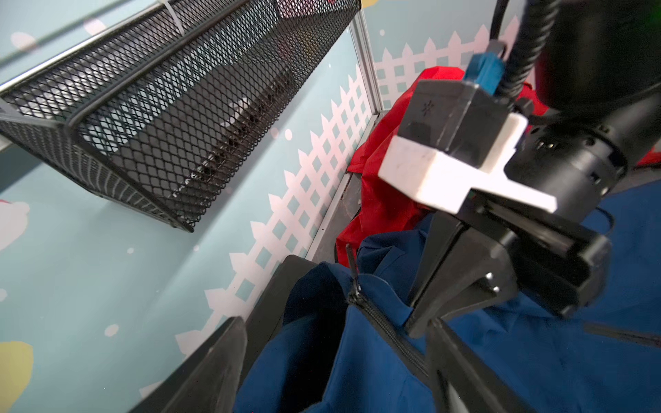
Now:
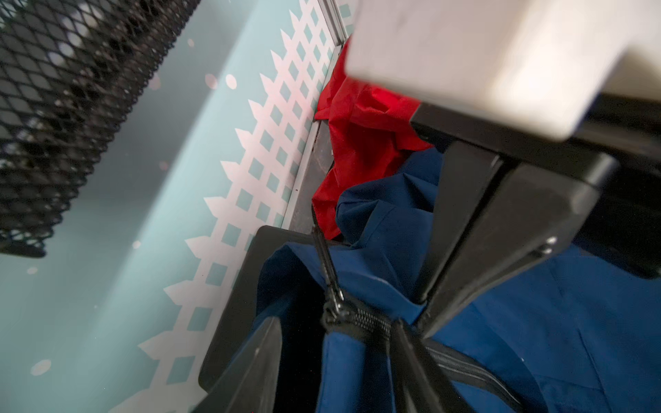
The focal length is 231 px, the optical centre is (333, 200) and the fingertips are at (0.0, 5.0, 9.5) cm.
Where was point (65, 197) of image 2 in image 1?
[209, 199]
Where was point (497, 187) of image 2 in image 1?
[458, 239]
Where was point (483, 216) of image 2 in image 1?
[449, 255]
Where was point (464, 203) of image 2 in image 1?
[441, 246]
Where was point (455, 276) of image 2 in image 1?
[431, 291]
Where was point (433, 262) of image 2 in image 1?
[420, 281]
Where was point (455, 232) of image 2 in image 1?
[434, 263]
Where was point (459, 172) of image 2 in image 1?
[439, 227]
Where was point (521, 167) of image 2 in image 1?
[470, 229]
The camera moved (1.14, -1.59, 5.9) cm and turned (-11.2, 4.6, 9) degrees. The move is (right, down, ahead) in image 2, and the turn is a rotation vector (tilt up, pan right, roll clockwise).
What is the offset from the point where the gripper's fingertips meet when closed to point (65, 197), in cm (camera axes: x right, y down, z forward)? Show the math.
Match in image 1: (209, 199)
Lens distortion: small
With the camera's turn undone = (209, 199) rotated by (11.2, -4.6, -9) degrees = (180, 175)
Disparity in x = 180 - 65 = 115 px
Pixels from centre = 180 - 333 = -153 px
Depth = (focal length * move right - pixels from centre * move ahead) / disparity = (231 * 1.14 - (-153) * 5.9) / 115 = (263.34 - (-902.7)) / 115 = 1166.04 / 115 = 10.1 cm
Right of the camera = (x - centre x) * depth / focal length = (65 - 333) * 10.1 / 231 = -11.7 cm
Down from the camera = (y - centre y) * depth / focal length = (197 - 200) * 10.1 / 231 = -0.1 cm
From the fingertips = (right, down, depth) - fingertips = (-11.7, -0.1, 10.1) - (0.0, 5.0, 9.5) = (-11.7, -5.1, 0.6) cm
Between the fingers? no
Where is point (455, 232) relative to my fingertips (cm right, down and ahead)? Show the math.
Match in image 1: (434, 263)
Lens distortion: small, but non-square pixels can throw off triangulation
Depth ~ 9.1 cm
Right of the camera = (x - centre x) * depth / focal length = (455 - 333) * 9.1 / 231 = 4.8 cm
Down from the camera = (y - centre y) * depth / focal length = (232 - 200) * 9.1 / 231 = 1.3 cm
From the fingertips = (right, down, depth) - fingertips = (4.8, 1.3, 9.1) - (0.0, 5.0, 9.5) = (4.8, -3.7, -0.4) cm
Between the fingers? no
